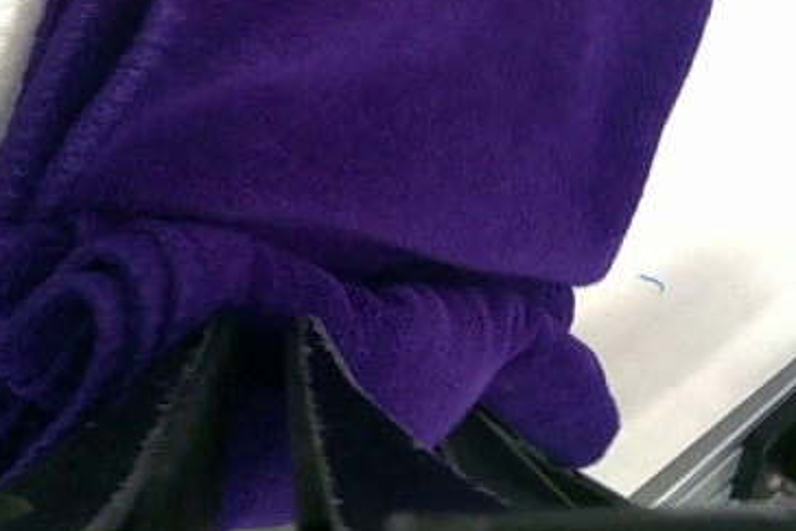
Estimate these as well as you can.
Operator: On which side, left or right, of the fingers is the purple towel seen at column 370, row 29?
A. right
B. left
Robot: A. right
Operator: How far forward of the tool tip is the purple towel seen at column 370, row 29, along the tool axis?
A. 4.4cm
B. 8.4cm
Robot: A. 4.4cm
